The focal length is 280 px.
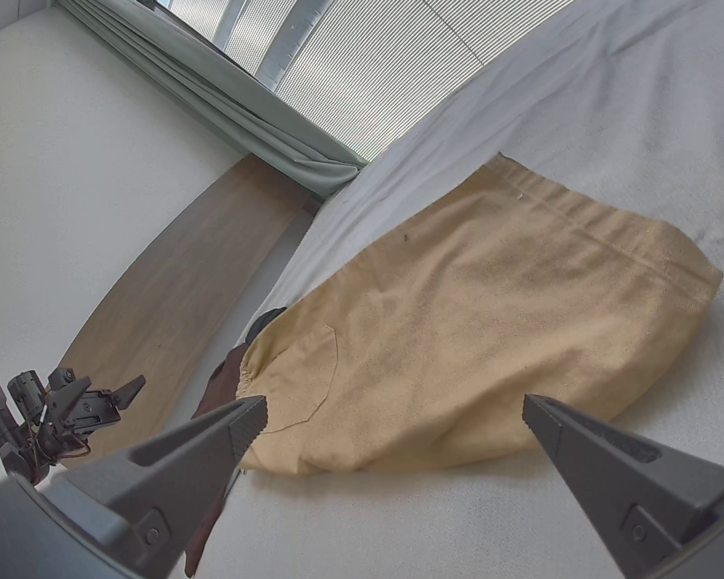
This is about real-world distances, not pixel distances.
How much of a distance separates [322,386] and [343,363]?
32mm

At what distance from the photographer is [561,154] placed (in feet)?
0.626

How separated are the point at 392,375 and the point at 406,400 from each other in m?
0.032

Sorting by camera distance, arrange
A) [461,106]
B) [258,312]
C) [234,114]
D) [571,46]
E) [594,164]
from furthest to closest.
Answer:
[234,114] → [258,312] → [461,106] → [571,46] → [594,164]

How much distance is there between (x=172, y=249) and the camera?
941 mm

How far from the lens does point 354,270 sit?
0.327 metres

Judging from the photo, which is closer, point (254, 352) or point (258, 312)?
point (254, 352)

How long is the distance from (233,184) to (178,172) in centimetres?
25.7

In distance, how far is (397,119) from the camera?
106.0cm

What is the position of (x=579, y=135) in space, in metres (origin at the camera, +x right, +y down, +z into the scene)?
(0.197, -0.138, 0.181)

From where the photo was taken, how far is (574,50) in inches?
10.30

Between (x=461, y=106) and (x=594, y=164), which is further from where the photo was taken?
(x=461, y=106)

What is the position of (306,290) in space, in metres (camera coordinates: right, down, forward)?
(-0.121, 0.004, 0.599)

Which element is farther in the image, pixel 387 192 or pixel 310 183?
pixel 310 183

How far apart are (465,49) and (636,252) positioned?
45.11 inches

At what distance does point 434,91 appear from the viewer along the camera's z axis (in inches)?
36.46

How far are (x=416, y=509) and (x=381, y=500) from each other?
31 mm

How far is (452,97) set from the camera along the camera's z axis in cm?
71.3

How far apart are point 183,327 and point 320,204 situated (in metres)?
0.883

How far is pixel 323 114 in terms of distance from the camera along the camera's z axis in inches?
44.12

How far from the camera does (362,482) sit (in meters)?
0.182

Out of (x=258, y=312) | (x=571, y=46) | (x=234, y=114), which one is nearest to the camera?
(x=571, y=46)

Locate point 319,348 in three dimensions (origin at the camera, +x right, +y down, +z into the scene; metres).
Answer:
(-0.051, 0.071, 0.329)
